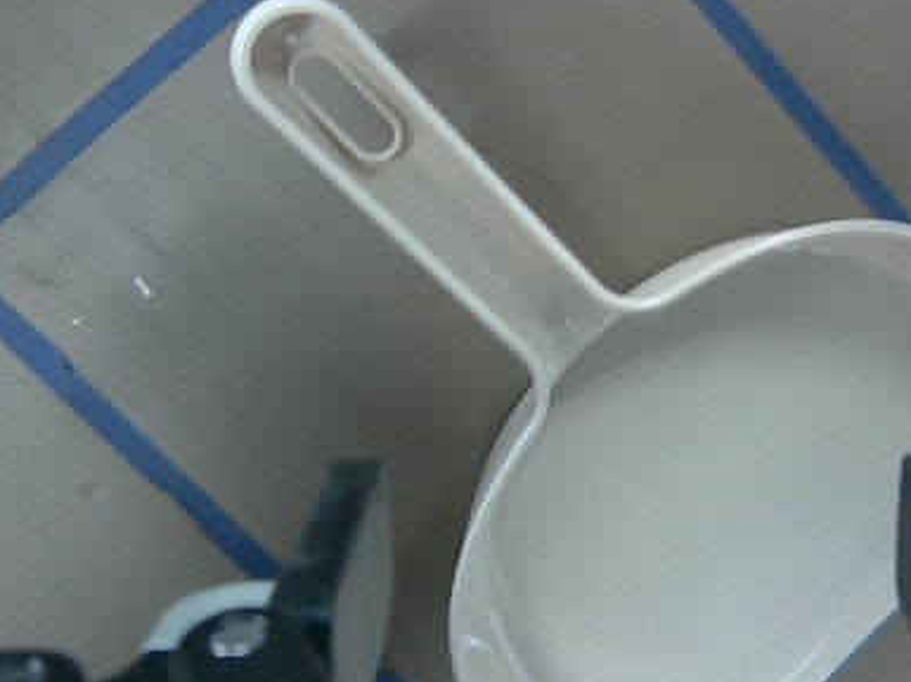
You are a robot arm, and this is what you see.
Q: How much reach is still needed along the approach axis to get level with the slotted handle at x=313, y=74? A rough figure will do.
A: ~20 centimeters
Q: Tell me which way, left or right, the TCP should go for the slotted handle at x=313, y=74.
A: Left
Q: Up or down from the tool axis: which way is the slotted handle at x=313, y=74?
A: Up
